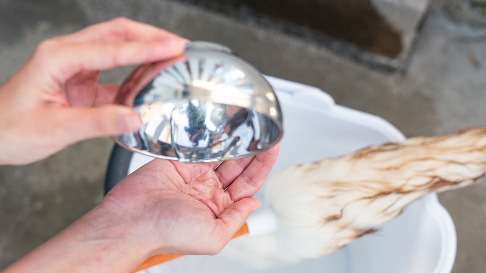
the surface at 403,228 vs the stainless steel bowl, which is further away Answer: surface at 403,228
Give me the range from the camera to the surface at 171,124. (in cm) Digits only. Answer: 39.9
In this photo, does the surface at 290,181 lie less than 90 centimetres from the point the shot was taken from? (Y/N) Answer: Y
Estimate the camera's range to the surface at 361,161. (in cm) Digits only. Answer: 52.3
